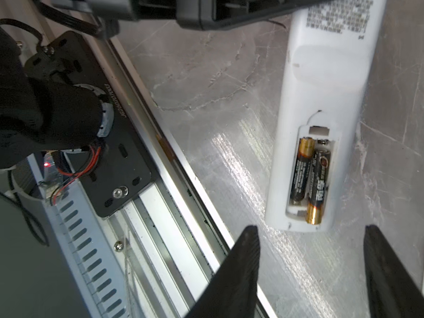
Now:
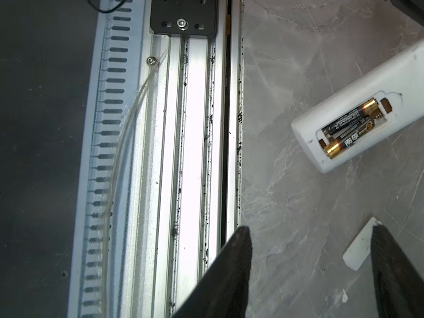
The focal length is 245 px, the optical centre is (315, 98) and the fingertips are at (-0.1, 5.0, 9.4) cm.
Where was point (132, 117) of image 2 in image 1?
[135, 307]
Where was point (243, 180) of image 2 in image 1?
[269, 298]
